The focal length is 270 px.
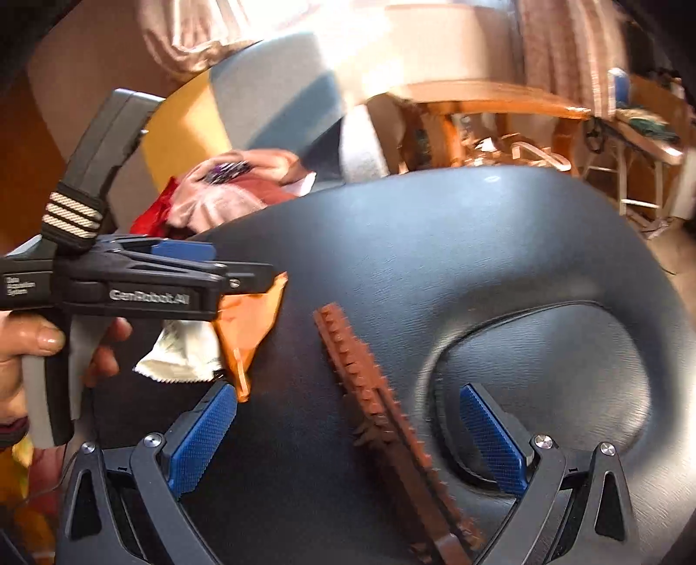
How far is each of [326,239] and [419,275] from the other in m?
0.099

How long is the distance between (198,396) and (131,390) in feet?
0.363

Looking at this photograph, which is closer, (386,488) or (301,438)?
(386,488)

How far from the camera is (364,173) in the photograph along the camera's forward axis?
1.217 feet

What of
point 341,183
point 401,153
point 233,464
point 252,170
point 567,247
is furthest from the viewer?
point 401,153

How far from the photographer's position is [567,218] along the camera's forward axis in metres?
0.179

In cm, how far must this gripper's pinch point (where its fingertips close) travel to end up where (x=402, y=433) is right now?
3.8

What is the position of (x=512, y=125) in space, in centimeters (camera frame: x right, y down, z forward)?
(69.9, -75.6, 78.0)

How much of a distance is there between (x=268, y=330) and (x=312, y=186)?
672 millimetres

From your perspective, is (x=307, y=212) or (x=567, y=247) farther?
(x=307, y=212)

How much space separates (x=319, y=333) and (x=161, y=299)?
106 mm

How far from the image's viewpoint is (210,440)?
8.4cm

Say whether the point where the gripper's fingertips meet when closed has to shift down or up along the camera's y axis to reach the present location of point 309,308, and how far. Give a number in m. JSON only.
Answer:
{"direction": "up", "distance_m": 0.033}

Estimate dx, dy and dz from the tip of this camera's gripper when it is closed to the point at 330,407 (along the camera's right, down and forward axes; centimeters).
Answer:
(-1.1, 2.2, 1.5)

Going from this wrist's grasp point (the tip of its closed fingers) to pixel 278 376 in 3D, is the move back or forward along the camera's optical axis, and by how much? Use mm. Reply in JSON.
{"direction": "forward", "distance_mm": 38}

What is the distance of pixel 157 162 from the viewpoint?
712 millimetres

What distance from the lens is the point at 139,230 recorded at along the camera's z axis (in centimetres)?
62.3

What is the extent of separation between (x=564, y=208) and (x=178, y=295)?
31.9 centimetres

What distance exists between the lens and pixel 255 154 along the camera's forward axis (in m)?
0.629

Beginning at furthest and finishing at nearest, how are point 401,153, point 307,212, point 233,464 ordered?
point 401,153 > point 307,212 > point 233,464

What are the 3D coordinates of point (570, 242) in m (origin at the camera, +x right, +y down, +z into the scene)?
(0.190, -0.052, 0.164)

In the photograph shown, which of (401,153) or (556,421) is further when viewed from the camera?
(401,153)

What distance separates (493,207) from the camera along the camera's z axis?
21.1 cm

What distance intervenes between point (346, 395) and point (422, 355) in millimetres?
50

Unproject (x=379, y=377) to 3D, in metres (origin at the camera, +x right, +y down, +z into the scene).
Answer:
(0.016, 0.037, 0.131)

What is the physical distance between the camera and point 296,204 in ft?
1.005

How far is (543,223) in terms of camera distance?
0.184 metres
